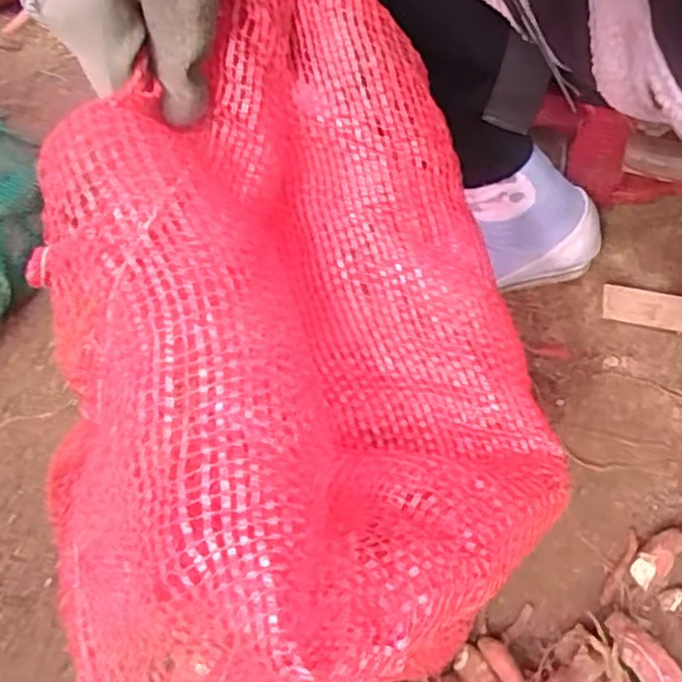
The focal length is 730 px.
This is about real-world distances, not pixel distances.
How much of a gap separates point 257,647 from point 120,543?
7.8 centimetres

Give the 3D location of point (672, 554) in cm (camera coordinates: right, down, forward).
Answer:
(23.0, 14.7, 49.1)

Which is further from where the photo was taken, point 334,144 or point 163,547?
point 334,144

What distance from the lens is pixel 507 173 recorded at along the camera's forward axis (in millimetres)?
539

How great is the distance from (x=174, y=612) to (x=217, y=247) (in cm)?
13.7

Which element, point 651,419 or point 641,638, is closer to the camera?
point 641,638

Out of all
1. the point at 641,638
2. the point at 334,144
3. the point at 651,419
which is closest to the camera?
the point at 334,144

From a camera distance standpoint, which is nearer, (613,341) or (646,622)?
(646,622)

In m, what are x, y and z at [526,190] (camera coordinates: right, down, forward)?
(0.148, -0.119, 0.553)

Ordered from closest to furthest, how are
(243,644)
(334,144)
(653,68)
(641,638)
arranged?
(653,68) → (243,644) → (334,144) → (641,638)

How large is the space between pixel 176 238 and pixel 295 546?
0.129 metres

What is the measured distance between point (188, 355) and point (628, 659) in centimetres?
33.9

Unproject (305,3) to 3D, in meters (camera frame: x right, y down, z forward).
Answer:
(-0.016, -0.165, 0.348)

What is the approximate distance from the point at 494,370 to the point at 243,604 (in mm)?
169

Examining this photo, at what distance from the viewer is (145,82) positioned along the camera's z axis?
0.319m

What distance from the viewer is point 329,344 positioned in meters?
0.380

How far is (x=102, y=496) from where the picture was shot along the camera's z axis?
31.9cm

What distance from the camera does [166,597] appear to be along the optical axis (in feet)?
0.910

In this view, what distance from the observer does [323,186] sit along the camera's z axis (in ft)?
1.221

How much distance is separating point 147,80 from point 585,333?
0.441 metres

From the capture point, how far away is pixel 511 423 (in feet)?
1.197

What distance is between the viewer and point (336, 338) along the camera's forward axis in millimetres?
380

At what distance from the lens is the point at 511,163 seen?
0.536m
